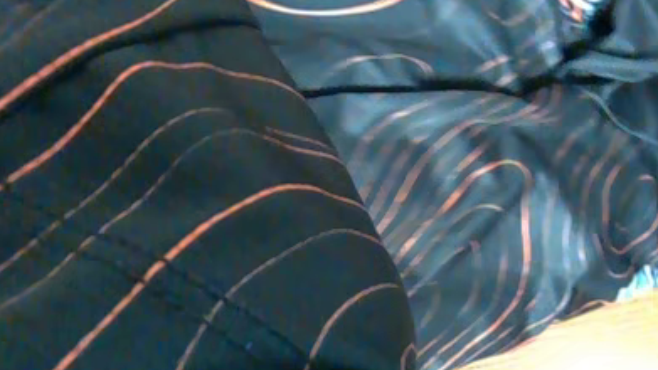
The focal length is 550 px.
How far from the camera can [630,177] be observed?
0.916 ft

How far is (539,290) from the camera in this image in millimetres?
261

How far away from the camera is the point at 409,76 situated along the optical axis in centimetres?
24.8

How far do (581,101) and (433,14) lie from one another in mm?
88

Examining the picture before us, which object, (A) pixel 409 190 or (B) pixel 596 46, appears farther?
(B) pixel 596 46

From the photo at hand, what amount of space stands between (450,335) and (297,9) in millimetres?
160

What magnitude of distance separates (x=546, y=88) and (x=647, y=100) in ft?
0.23

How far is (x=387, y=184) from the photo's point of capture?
0.23 m

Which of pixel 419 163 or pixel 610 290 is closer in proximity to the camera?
pixel 419 163

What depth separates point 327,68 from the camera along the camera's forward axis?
9.18 inches

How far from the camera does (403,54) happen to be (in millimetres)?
247

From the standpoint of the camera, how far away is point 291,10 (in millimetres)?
226

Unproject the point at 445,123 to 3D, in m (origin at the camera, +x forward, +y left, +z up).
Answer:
(0.242, -0.052, 0.027)

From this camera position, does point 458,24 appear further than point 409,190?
Yes

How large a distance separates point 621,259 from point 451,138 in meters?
0.13

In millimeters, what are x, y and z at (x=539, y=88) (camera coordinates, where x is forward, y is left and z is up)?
(268, -106, 49)

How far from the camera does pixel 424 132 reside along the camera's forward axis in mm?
239

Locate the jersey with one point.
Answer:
(157, 231)
